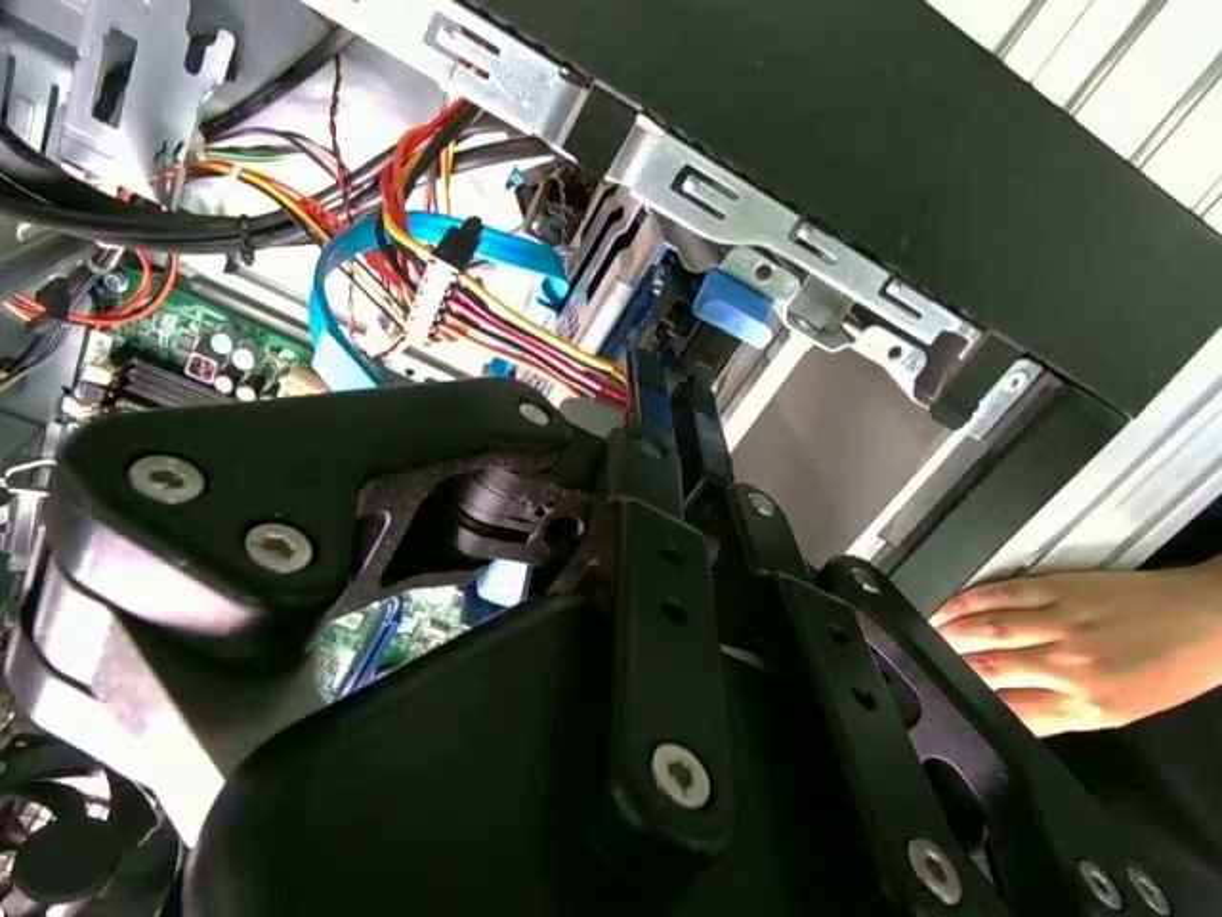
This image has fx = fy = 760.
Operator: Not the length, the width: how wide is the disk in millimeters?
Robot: roughly 10 millimetres
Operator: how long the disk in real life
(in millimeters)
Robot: That's around 18 millimetres.
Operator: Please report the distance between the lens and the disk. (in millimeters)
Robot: It's about 152 millimetres away.
